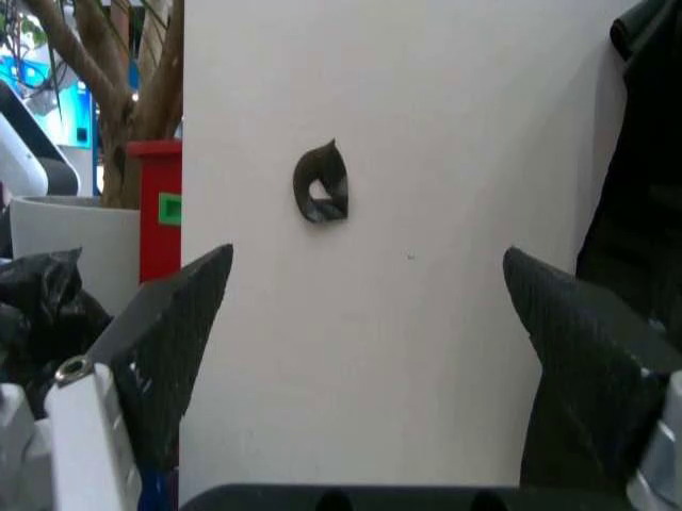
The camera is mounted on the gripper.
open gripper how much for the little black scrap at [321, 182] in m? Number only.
0.061
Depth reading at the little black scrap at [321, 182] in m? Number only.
0.389
